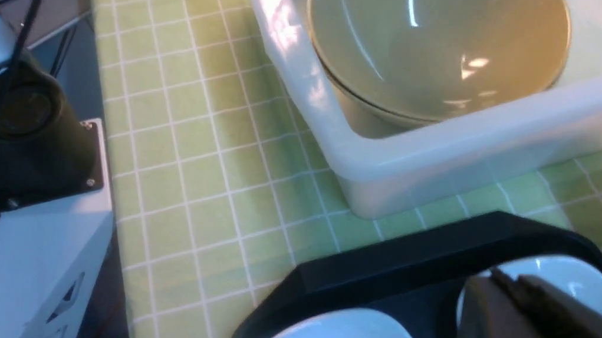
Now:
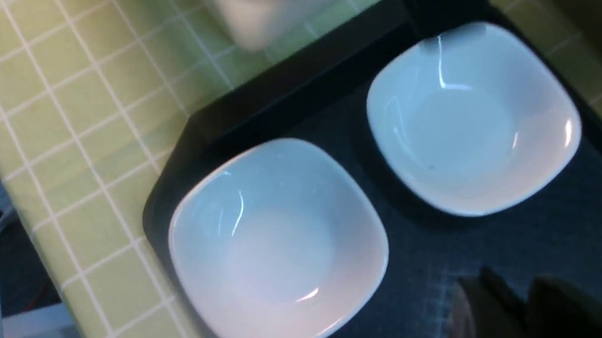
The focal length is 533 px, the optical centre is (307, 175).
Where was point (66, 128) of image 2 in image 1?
[189, 239]
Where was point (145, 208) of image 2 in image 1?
[236, 332]
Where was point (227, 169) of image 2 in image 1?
[317, 321]
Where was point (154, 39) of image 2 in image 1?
[283, 185]
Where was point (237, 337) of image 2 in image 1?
out of view
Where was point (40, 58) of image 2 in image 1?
[187, 174]
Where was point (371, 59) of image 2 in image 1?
[468, 258]
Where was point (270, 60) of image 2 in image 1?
[376, 231]
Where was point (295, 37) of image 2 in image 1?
[403, 217]
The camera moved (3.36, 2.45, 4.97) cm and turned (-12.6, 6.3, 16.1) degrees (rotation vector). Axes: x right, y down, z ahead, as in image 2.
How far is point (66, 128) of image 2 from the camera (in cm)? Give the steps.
Match in image 1: (189, 239)
Lens distortion: small
With the camera's turn undone = (189, 239) rotated by (12.6, -6.3, -16.1) degrees = (134, 162)
Shift in x = 134 - 66 = 68 px
Pixels from centre = 134 - 307 = -173 px
Depth = (focal length * move right - pixels from centre * move ahead) / shift = (533 * 3.36 - (-173) * 4.97) / 68 = (1790.88 - (-859.81)) / 68 = 2650.69 / 68 = 39.0 cm
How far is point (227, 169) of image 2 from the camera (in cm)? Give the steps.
Match in image 1: (317, 321)
Lens distortion: small
With the camera's turn undone = (317, 321) rotated by (12.6, -6.3, -16.1) degrees = (282, 202)
Shift in x = 282 - 227 = 55 px
Pixels from centre = 282 - 307 = -25 px
Depth = (focal length * move right - pixels from centre * move ahead) / shift = (533 * 3.36 - (-25) * 4.97) / 55 = (1790.88 - (-124.25)) / 55 = 1915.13 / 55 = 34.8 cm
